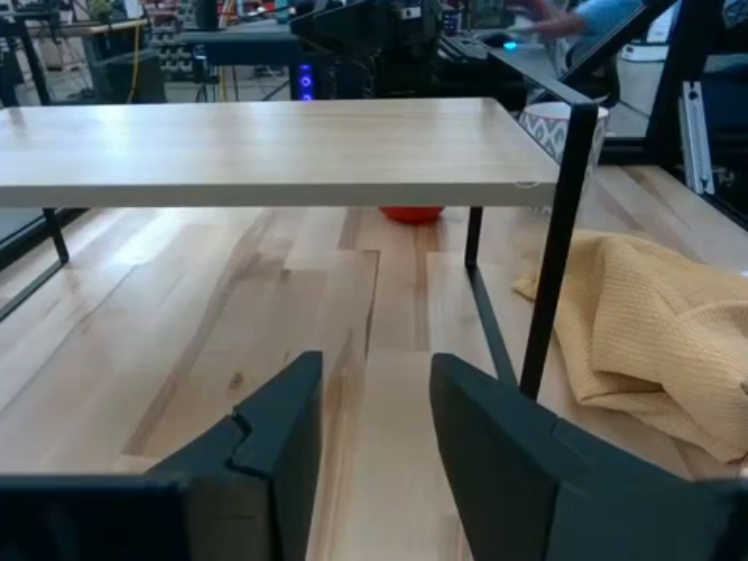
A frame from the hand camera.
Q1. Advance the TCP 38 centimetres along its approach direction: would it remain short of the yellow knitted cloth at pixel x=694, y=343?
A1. No.

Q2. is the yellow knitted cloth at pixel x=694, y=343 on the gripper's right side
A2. Yes.

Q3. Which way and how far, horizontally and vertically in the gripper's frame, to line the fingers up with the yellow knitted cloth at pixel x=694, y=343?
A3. 19.6 centimetres to the right, then 7.3 centimetres down.

